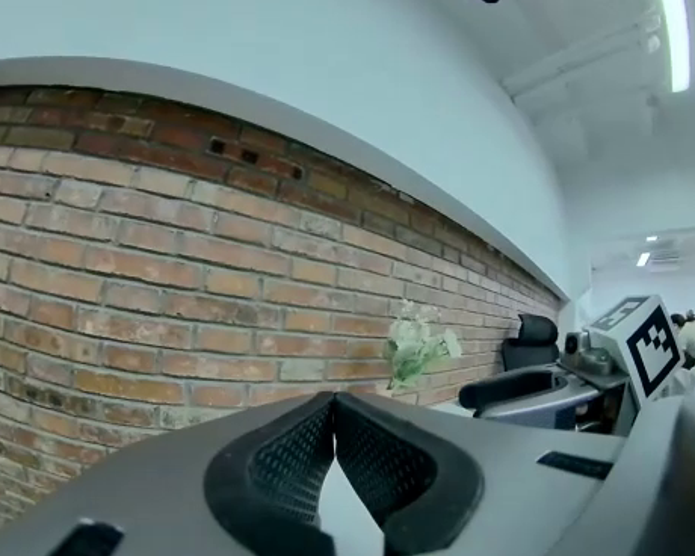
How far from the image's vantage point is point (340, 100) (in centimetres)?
42.3

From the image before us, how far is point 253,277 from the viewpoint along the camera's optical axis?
0.448m

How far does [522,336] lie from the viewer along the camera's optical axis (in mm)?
1031

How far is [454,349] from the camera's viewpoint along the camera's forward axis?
19.02 inches

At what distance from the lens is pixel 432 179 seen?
57.2 centimetres

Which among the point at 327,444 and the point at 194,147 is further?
the point at 194,147

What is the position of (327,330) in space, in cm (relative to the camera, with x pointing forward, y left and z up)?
(53.2, 4.8, -12.4)

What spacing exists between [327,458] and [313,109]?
0.516 meters

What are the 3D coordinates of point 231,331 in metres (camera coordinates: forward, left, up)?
(0.416, 0.230, -0.108)

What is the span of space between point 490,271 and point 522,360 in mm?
521

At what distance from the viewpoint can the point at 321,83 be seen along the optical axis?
1.305ft

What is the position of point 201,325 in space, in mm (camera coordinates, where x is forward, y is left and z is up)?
(386, 281, -92)

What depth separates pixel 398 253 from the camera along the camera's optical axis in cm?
67.7

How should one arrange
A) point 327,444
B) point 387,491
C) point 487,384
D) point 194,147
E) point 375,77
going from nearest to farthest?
point 387,491 < point 327,444 < point 487,384 < point 194,147 < point 375,77

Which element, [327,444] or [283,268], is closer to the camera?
[327,444]

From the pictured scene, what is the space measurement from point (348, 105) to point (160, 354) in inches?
25.16

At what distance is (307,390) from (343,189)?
514mm

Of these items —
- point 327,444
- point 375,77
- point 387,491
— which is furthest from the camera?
point 375,77

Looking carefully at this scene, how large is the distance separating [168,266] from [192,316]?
0.350 feet

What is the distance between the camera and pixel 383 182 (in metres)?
0.663

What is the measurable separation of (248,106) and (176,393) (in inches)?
23.02

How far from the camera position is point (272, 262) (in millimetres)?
472
